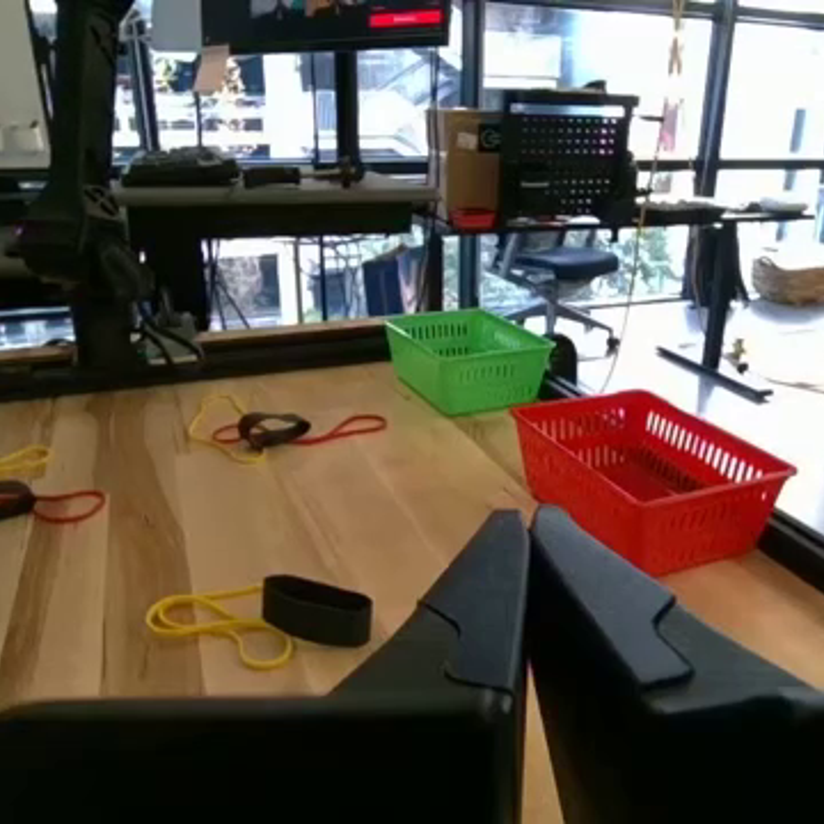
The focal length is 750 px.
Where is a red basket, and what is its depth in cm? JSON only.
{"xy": [648, 454], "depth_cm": 52.7}
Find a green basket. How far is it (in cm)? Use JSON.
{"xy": [472, 362], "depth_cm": 61.7}
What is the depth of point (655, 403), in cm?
52.5
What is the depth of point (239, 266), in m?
3.54
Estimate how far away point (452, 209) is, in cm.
236.0
